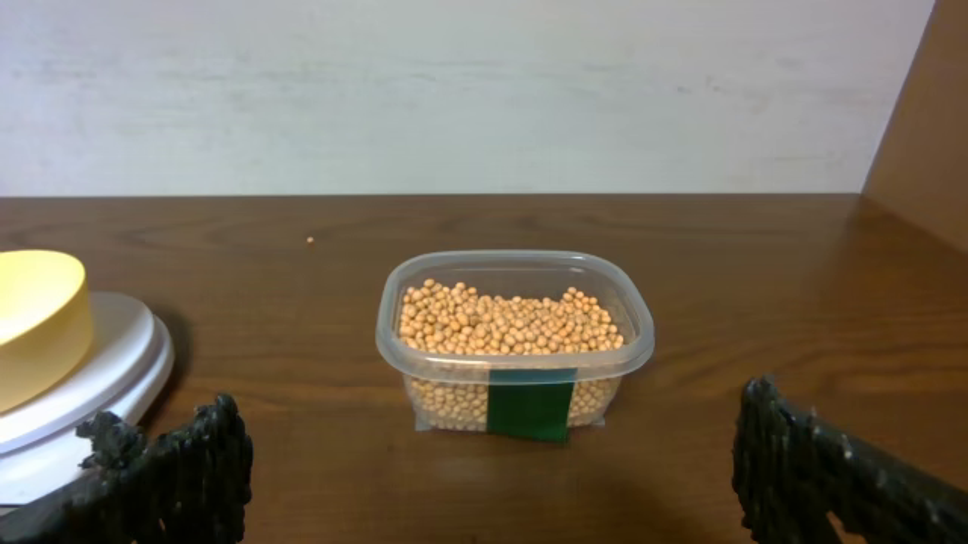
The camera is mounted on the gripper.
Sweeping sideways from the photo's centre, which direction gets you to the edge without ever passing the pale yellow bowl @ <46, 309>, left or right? right
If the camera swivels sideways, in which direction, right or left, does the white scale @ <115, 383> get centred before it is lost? left
